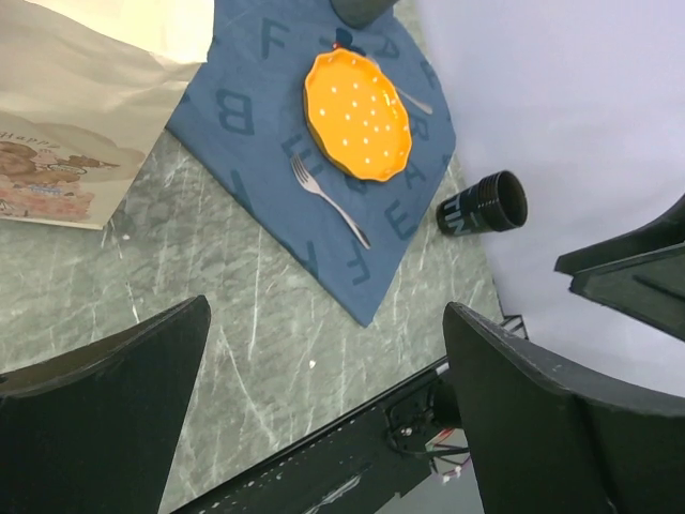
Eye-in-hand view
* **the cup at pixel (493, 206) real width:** 74 mm
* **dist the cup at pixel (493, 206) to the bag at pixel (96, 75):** 543 mm
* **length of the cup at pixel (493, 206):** 139 mm
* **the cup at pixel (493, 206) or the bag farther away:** the cup
